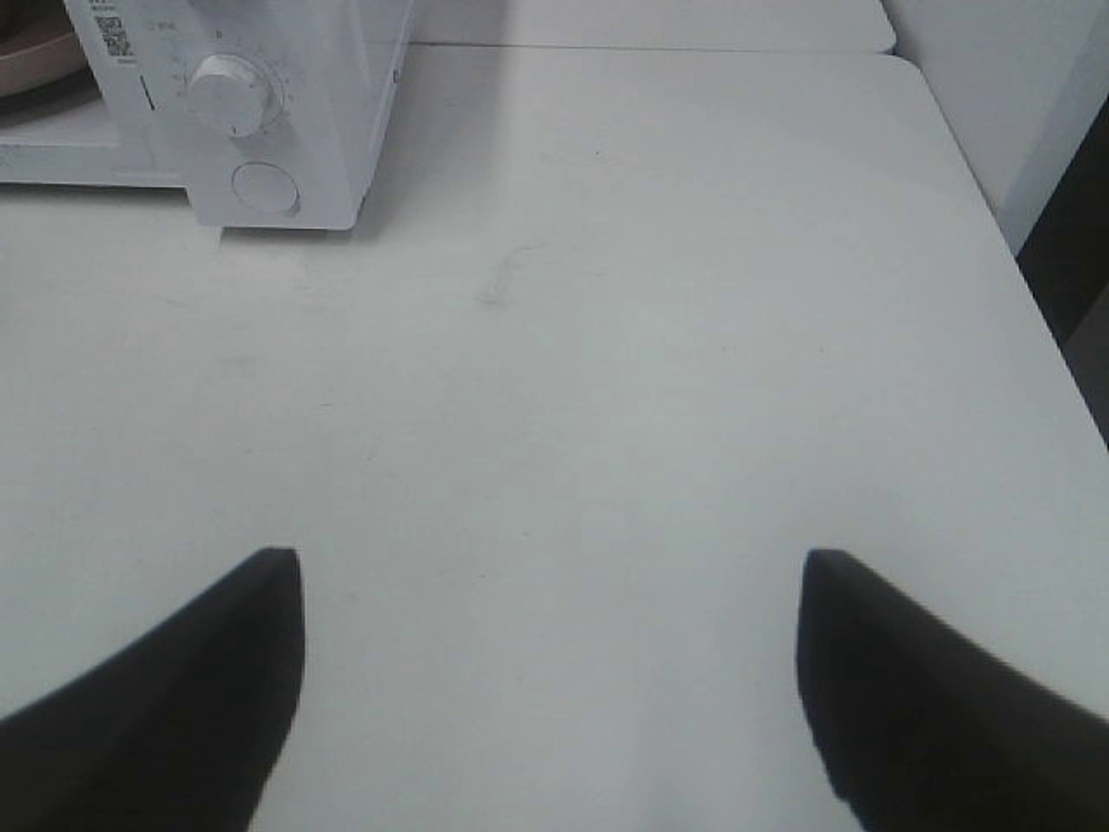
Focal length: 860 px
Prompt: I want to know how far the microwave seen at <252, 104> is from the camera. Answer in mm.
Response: It's about 433mm away.

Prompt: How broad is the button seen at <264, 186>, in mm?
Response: I'd say 36mm.

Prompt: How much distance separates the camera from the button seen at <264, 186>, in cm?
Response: About 48.9cm from the camera.

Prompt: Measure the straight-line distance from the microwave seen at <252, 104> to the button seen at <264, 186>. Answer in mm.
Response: Approximately 64mm.

